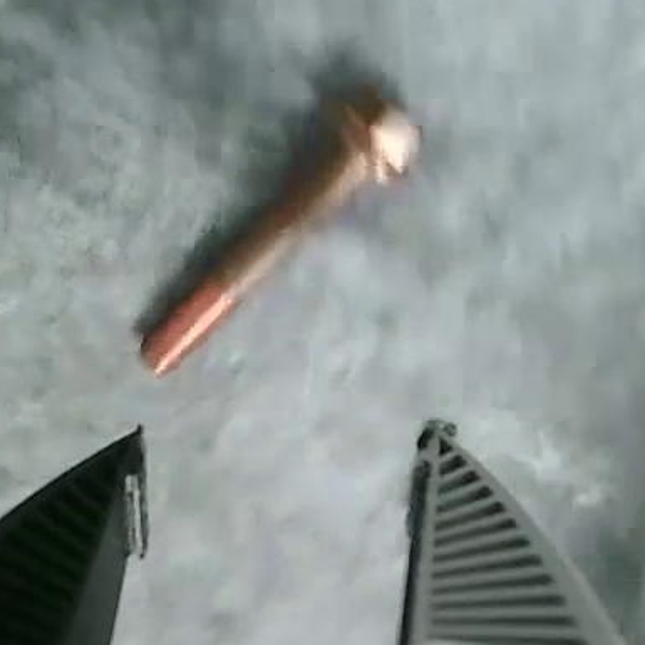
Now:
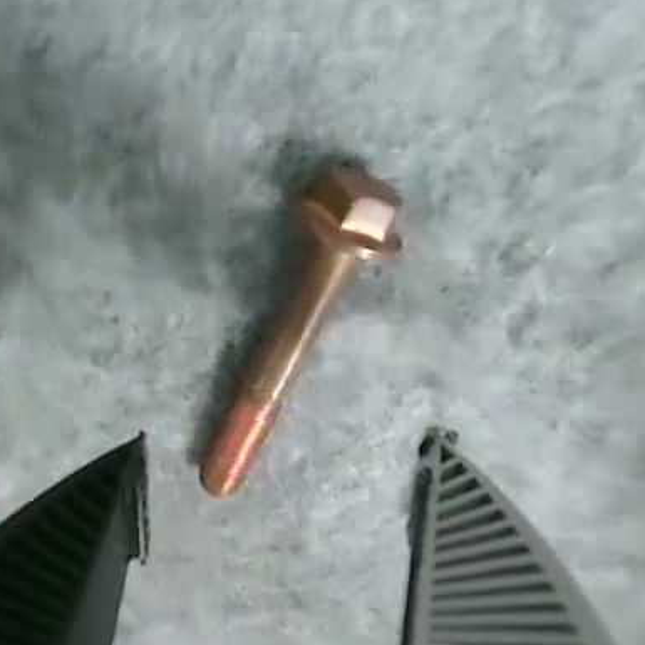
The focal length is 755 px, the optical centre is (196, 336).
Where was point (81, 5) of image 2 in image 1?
out of view
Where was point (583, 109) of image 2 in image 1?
[604, 106]
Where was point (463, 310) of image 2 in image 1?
[435, 261]
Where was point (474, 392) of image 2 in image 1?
[417, 342]
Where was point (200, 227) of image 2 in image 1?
[229, 97]
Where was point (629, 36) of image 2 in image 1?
out of view
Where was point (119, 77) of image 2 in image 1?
out of view
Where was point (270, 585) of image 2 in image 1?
[168, 475]
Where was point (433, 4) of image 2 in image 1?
out of view
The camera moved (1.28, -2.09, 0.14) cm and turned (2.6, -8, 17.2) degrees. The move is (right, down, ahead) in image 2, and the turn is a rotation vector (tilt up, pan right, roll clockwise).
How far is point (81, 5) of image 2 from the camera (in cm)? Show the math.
Same point in image 1: out of view, so can't triangulate
Depth by eye ≈ 12.6 cm
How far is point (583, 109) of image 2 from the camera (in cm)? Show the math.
Same point in image 1: (604, 106)
Lens distortion: small
Corrected for the turn = (604, 106) rotated by (-2.6, 8, -17.2) degrees = (651, -8)
Parallax in y = -8 - 109 = -117 px
Pixels from centre = -8 - 336 = -344 px
Depth = (focal length × move down - pixels from centre × move ahead) / parallax = (755 × (-2.09) - (-344) × 0.14) / (-117) = (-1577.95 - (-48.16)) / (-117) = -1529.79 / (-117) = 13.1 cm
